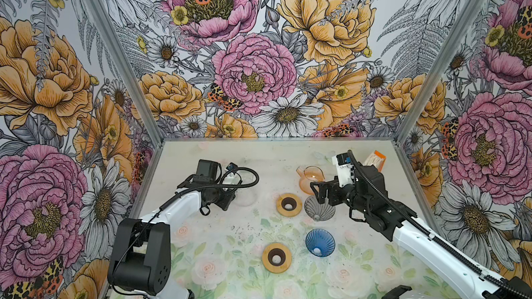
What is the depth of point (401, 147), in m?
1.280
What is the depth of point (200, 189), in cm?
65.8
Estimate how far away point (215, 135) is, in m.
1.277
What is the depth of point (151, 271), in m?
0.455
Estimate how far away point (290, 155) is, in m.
1.173
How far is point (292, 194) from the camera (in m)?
1.022
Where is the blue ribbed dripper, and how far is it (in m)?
(321, 244), 0.870 m
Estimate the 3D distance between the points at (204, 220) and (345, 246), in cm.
52.6
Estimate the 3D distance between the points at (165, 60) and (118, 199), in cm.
55.5
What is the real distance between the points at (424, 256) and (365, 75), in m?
0.753
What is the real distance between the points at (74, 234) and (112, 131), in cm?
37.1
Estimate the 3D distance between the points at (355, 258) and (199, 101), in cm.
88.6
